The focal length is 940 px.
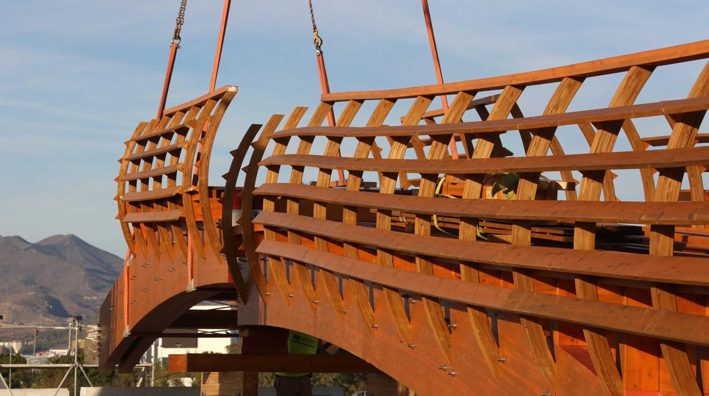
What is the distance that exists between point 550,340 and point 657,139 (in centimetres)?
495

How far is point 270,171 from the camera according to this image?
9898mm

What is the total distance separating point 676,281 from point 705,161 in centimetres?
59

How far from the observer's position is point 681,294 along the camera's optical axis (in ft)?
15.8

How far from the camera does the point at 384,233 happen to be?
7508mm

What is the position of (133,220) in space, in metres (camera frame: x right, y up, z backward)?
(-3.32, -0.34, -14.20)

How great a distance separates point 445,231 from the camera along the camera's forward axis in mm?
7637

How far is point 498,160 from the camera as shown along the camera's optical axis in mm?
5910

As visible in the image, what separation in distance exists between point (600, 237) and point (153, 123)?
8.31 meters

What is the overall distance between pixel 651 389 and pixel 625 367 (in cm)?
18

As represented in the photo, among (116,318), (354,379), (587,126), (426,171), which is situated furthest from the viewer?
(354,379)

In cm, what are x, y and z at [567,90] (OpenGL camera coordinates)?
(129, 65, -572)

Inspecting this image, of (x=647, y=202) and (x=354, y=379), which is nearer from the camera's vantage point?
(x=647, y=202)

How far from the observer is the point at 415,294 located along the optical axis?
24.3 feet

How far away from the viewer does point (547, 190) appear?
7625mm

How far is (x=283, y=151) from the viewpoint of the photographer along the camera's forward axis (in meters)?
9.84

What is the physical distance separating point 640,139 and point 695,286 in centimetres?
392

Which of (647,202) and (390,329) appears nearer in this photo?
(647,202)

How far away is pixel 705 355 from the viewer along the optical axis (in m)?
4.83

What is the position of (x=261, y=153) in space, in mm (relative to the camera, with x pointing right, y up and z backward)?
(-1021, 490, -10367)

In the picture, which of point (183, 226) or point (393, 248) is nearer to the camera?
point (393, 248)

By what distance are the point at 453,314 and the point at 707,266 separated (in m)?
2.63

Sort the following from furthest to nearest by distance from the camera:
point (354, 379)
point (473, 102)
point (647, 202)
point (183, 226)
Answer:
point (354, 379) → point (183, 226) → point (473, 102) → point (647, 202)
